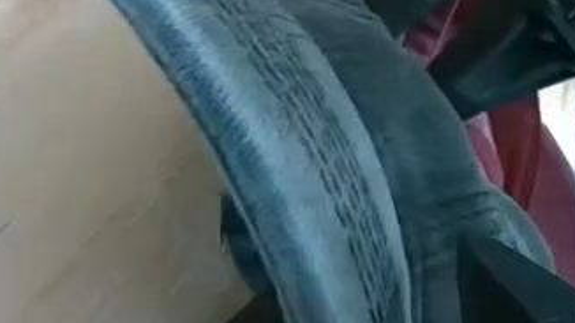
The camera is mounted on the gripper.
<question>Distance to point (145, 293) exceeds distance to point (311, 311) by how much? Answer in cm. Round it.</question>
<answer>10 cm.</answer>
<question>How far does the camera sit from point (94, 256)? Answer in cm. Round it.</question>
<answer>16 cm.</answer>
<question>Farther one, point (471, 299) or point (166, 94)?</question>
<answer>Point (166, 94).</answer>
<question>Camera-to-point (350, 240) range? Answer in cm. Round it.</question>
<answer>8 cm.</answer>
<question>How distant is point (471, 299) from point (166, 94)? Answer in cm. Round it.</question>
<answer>12 cm.</answer>
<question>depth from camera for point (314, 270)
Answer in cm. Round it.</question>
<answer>7 cm.</answer>
